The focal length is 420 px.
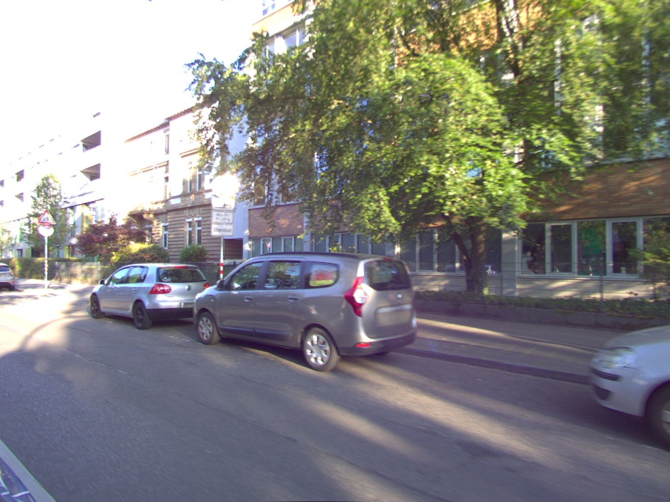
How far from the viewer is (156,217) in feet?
107

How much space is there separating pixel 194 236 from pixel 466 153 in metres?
23.8

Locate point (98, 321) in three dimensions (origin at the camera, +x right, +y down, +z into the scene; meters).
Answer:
(-5.96, 1.72, 10.30)

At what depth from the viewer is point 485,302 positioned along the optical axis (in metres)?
10.7

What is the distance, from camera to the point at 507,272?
14124 millimetres

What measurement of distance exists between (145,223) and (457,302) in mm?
29759

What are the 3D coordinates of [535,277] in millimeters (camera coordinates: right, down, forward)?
(6435, 831, 13697)

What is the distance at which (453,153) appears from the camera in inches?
333

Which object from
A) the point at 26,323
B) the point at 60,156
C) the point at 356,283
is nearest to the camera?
the point at 356,283

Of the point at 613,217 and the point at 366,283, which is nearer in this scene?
the point at 366,283

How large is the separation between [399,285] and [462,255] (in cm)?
738

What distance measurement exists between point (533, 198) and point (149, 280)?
851 cm

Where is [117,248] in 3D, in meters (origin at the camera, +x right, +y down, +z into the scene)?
(-13.74, -0.14, 25.93)

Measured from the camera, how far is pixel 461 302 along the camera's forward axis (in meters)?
11.2

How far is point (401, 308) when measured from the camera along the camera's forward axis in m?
5.88

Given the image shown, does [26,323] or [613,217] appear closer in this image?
[26,323]

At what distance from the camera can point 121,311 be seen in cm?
978

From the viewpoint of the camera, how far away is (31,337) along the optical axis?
786 centimetres

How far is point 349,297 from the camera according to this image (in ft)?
18.1

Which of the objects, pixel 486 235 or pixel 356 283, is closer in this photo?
pixel 356 283

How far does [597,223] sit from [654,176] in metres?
2.19

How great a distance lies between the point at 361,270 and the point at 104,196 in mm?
36347

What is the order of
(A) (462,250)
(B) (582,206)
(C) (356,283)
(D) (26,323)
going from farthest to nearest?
(A) (462,250), (B) (582,206), (D) (26,323), (C) (356,283)
